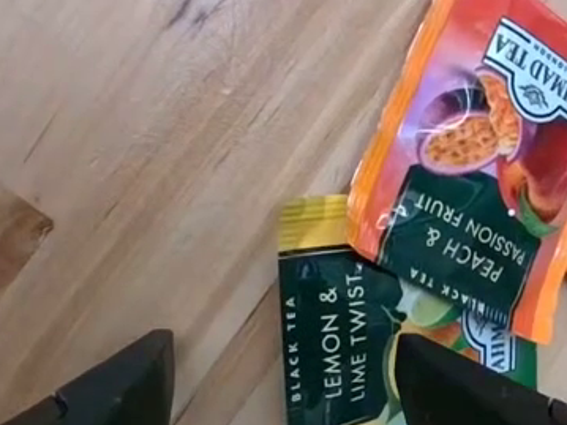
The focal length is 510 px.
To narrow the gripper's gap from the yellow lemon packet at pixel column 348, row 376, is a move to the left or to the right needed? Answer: right
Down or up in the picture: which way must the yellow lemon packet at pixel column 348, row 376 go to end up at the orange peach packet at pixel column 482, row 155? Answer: up
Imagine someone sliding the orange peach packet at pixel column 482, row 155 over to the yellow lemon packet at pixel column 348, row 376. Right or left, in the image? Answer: left
